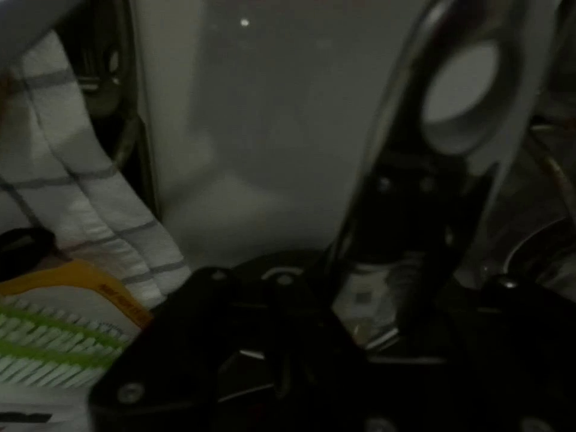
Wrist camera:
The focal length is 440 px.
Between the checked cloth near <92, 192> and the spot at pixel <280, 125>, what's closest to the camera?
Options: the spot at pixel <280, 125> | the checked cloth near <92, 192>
the checked cloth near <92, 192>
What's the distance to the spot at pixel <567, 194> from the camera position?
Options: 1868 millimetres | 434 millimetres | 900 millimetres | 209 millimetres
209 millimetres
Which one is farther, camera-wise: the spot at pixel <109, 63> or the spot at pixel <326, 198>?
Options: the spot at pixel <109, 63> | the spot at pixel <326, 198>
the spot at pixel <326, 198>
